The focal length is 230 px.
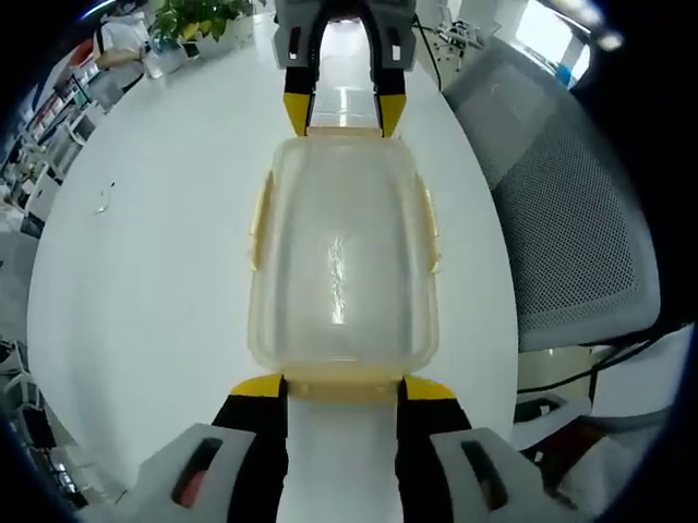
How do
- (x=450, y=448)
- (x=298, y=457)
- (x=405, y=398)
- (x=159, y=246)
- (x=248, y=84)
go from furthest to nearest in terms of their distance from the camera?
(x=248, y=84), (x=159, y=246), (x=298, y=457), (x=405, y=398), (x=450, y=448)

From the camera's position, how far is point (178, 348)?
167 millimetres

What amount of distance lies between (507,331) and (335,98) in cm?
37.2

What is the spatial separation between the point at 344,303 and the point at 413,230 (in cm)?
9.0

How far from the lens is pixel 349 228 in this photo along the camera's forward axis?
0.19 metres

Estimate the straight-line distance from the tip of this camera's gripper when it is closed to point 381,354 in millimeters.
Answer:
42

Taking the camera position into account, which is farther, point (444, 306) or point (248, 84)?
point (248, 84)

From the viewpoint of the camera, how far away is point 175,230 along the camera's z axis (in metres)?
0.20

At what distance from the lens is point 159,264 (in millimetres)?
191

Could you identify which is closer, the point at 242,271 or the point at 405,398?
the point at 405,398

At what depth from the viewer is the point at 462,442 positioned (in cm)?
4.9

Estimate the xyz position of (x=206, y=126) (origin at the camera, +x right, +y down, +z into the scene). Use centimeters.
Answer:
(-21.5, -22.0, 25.8)

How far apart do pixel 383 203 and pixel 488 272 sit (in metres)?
0.12

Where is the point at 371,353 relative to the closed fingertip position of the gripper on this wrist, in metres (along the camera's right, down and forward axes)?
(0.020, 0.008, 0.030)

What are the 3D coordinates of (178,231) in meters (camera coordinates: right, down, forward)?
(-0.184, -0.042, 0.203)

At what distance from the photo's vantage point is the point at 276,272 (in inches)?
6.71

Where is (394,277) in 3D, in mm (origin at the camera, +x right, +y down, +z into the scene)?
(37, 6, 174)

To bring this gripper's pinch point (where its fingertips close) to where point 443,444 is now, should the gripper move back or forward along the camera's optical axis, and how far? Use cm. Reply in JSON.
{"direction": "back", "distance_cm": 7.4}

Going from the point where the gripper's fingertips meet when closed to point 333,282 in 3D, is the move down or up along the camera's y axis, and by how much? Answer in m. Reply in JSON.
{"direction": "up", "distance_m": 0.041}

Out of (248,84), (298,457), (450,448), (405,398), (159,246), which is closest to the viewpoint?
(450,448)

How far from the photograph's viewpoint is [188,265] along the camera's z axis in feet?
0.63

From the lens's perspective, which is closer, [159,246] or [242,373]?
[242,373]

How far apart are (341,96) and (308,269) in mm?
280

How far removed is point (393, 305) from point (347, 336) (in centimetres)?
4.0

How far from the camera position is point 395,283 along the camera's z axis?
0.567ft

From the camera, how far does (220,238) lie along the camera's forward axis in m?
0.20

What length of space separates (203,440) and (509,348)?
9.71 inches
